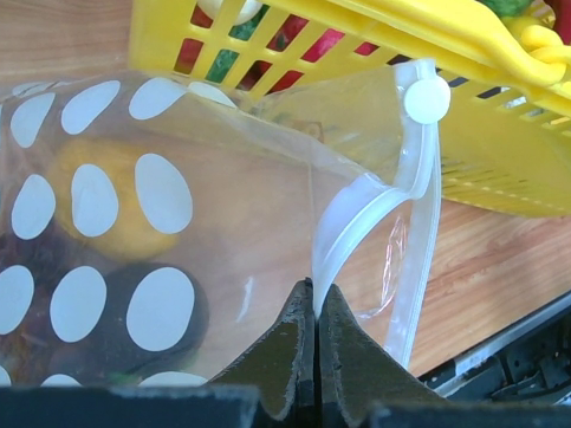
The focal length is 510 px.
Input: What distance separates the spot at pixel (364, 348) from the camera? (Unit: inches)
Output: I'd say 3.7 inches.
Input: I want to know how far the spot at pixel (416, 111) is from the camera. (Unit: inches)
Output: 5.4 inches from the camera.
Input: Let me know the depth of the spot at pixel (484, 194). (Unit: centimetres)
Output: The depth is 39.1 centimetres.
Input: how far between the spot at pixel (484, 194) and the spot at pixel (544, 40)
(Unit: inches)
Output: Close to 9.3 inches.
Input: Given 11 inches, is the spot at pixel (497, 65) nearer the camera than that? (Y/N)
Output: Y
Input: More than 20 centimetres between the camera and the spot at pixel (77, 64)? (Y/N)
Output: Y
